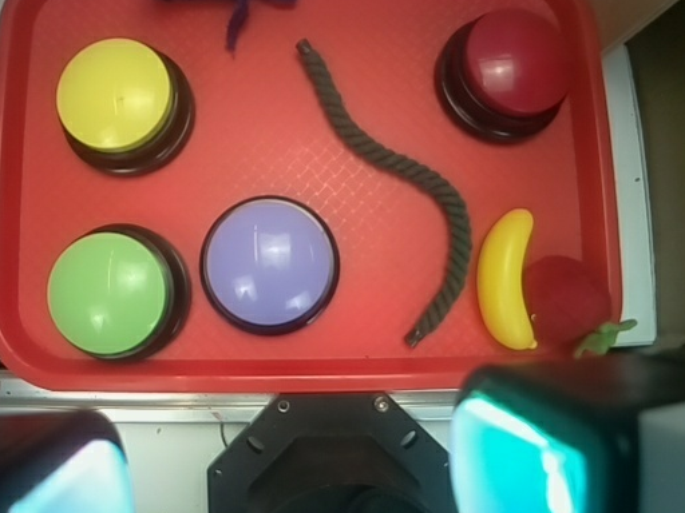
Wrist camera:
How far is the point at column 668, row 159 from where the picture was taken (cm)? 30.9
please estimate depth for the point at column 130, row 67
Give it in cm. 25.6
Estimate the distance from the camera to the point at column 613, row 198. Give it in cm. 29.8
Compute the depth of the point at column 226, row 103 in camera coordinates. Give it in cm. 29.0
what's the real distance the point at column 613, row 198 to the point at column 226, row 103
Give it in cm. 26.2
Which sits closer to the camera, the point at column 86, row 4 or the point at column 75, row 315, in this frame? point at column 75, row 315
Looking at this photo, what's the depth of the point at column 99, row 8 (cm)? 28.7
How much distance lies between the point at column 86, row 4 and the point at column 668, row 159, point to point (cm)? 41.7
